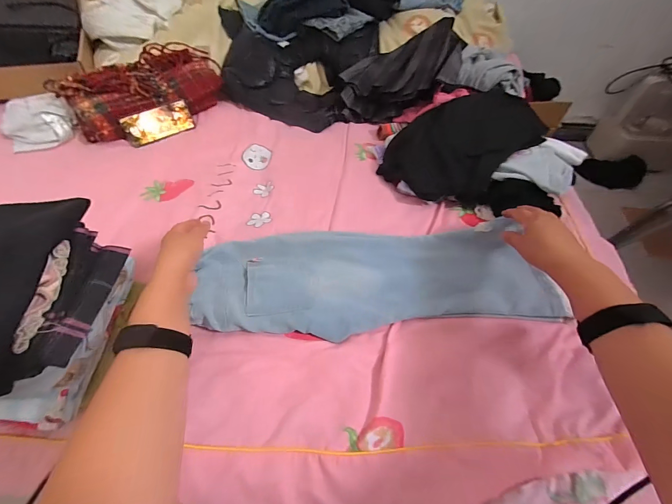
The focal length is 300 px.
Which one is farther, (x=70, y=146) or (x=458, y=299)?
(x=70, y=146)

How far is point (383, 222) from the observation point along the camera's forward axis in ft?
1.87

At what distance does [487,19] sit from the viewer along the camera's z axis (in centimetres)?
93.6

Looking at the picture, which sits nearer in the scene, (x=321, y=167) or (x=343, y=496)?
(x=343, y=496)

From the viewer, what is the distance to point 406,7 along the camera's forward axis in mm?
882

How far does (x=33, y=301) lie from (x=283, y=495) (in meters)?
0.35

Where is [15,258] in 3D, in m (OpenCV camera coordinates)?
(-0.355, 0.007, 0.334)

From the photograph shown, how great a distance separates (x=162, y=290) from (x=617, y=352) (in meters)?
0.46

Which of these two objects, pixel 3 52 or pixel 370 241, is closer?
pixel 370 241

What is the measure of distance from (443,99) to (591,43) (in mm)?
1360

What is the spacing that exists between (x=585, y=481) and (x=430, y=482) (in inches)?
6.67

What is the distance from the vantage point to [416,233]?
21.80 inches

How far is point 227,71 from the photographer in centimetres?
82.5

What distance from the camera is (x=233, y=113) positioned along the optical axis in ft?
2.65

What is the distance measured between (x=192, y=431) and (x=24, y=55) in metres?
1.14

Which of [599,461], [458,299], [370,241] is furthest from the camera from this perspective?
[370,241]

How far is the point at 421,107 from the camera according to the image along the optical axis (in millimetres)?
717

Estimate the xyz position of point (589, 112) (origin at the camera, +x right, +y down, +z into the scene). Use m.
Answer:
(1.199, -0.662, 1.426)

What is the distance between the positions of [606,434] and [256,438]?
0.42 metres

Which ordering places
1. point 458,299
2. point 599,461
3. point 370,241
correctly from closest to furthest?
point 599,461, point 458,299, point 370,241

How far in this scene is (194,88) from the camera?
2.578ft

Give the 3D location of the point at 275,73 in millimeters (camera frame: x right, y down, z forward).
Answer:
(-171, -505, 852)

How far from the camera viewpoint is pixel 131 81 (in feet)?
2.44
